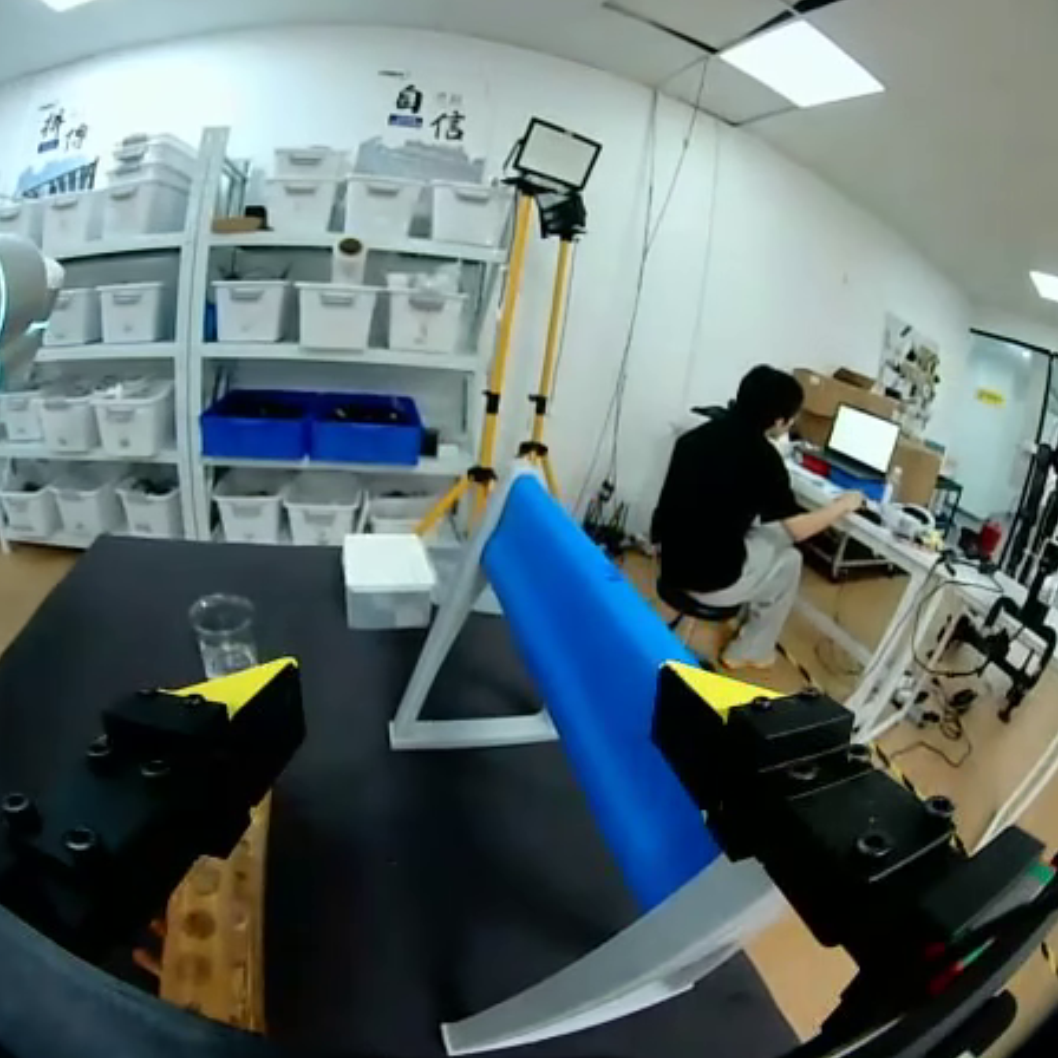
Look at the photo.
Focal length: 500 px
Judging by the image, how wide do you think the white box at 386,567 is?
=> 101 mm wide.
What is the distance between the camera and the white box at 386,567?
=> About 586 mm from the camera.
